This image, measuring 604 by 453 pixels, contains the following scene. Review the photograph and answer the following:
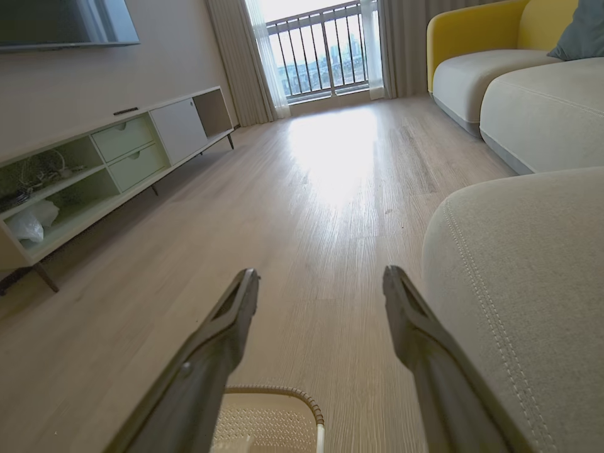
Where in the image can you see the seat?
(587,277)

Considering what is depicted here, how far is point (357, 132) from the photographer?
2214 mm

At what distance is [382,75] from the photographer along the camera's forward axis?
3.074m

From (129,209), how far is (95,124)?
59.7 cm

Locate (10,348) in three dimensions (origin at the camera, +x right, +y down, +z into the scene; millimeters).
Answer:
(-905, 378, 976)

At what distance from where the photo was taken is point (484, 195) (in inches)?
16.81

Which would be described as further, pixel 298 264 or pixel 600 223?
pixel 298 264

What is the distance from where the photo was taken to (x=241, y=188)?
1.739 m

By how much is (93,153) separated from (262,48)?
2294 mm

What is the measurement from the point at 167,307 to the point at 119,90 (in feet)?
5.276

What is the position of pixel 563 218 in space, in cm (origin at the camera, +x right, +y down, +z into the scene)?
(28.8, -0.9, 32.5)

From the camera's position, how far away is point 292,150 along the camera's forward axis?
219.7 cm

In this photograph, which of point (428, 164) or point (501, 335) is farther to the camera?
point (428, 164)

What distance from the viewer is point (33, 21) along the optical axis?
1366 millimetres

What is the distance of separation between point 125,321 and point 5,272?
2.689ft

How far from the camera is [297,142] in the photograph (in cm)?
233.2

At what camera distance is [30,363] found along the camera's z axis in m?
0.890

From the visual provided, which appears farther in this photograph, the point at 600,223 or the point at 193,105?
the point at 193,105
